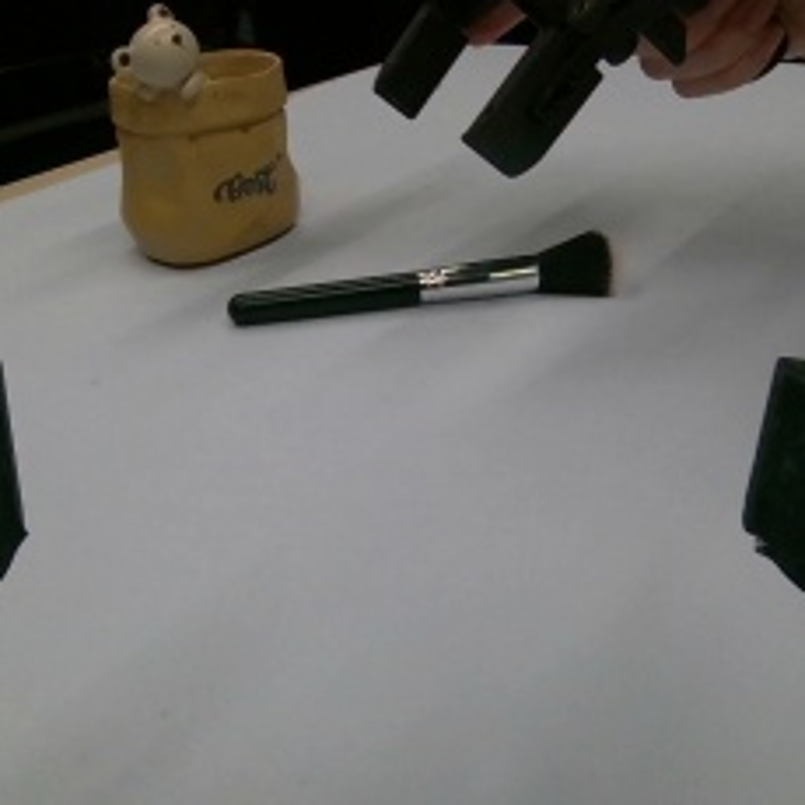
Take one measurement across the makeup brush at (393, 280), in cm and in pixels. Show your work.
Actual size ≈ 14.0 cm
Opposite edges: (245, 292), (611, 263)
Apparent size = √((611 - 245)² + (292 - 263)²) = 367 px
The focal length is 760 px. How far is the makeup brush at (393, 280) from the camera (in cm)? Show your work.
Depth = focal length · actual size / apparent size = 760 · 14.0 / 367 = 29.0 cm
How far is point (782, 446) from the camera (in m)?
0.086
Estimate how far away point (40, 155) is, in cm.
127.4
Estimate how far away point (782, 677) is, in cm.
15.4
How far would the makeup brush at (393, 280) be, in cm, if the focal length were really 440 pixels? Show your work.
Depth = focal length · actual size / apparent size = 440 · 14.0 / 367 = 16.8 cm
